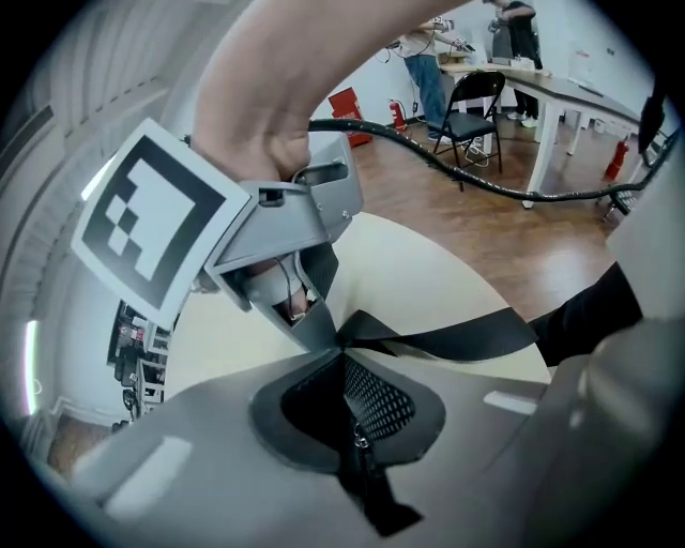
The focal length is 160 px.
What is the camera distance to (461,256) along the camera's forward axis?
802mm

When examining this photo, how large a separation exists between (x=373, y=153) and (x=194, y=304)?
2.208 meters

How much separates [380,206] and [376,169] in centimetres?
60.2

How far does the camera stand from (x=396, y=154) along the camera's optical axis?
1514 millimetres

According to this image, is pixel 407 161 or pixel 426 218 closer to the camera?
pixel 426 218

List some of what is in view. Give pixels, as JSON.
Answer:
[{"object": "zipper", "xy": [359, 439]}]

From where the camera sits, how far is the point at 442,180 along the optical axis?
1.094 metres

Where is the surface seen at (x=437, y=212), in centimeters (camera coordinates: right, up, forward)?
(67.1, 40.0, 99.7)

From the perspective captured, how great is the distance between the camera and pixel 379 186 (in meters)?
1.374

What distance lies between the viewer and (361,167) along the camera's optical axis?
1666 millimetres

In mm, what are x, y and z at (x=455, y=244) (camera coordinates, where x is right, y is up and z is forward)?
(689, 150, 848)

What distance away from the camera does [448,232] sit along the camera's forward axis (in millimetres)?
897

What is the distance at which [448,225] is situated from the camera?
3.011ft

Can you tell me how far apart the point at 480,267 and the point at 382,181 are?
112.2cm

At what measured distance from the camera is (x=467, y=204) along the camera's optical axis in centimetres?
91.4

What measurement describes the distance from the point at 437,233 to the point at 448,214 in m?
0.190
